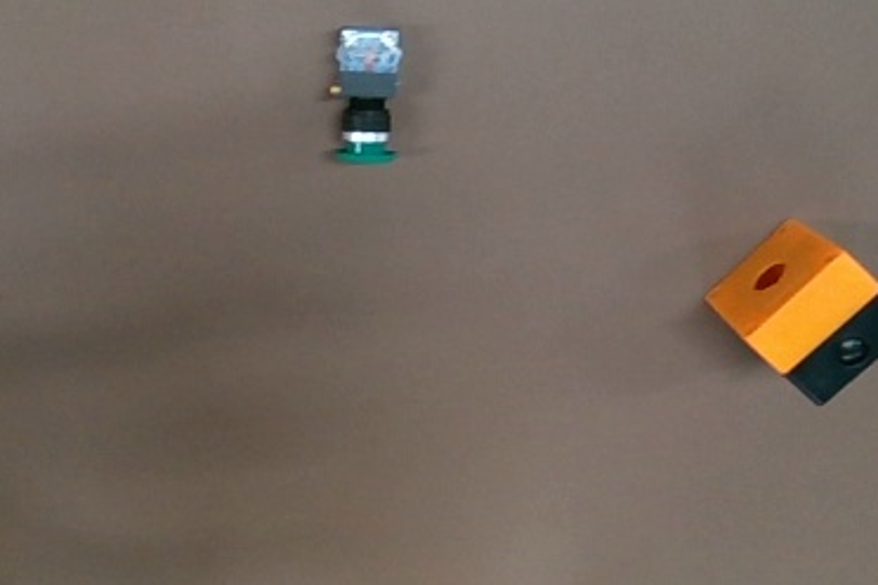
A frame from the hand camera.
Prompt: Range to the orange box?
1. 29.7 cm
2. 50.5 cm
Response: 2

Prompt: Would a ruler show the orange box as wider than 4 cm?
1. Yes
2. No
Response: 1

